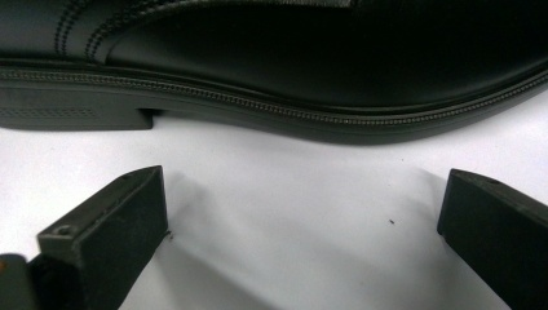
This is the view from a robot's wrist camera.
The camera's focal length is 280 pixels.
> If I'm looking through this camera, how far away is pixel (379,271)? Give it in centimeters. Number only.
10
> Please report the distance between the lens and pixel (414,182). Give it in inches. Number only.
5
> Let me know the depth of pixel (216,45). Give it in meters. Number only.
0.08
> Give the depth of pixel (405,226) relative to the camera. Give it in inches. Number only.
4
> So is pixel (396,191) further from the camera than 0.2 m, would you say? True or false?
false
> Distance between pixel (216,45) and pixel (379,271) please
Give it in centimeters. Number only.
9
